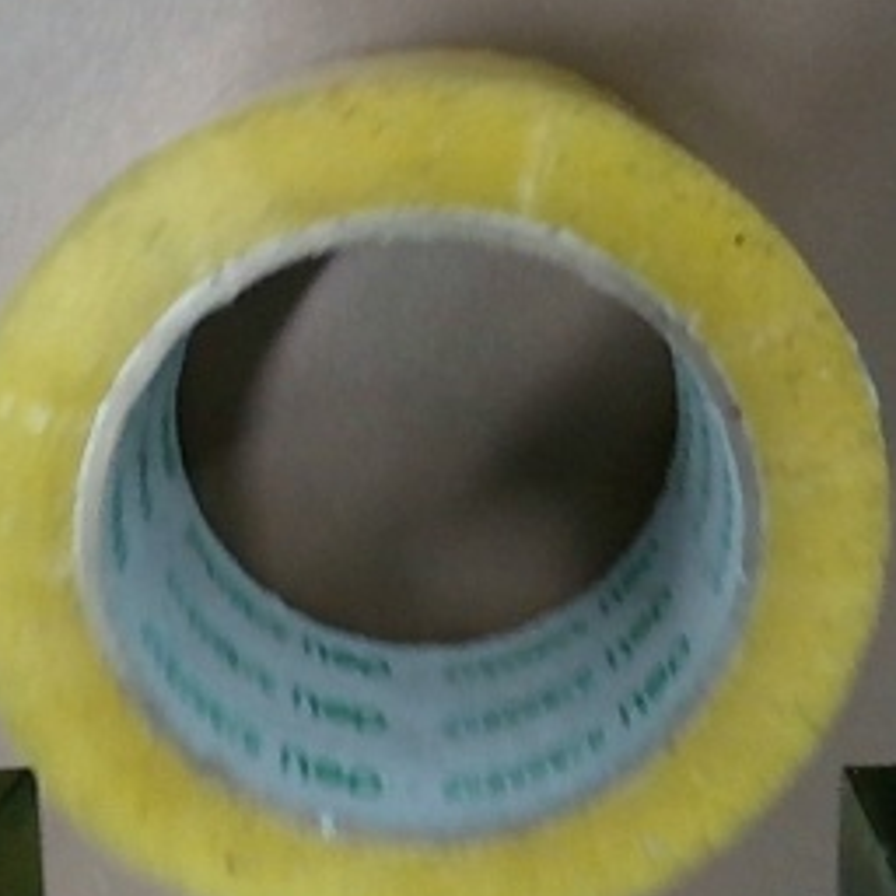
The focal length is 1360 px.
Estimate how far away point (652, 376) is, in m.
0.201
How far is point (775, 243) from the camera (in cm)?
15.4
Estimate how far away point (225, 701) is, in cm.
17.3
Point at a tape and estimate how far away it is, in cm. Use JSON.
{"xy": [334, 785], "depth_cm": 16.9}
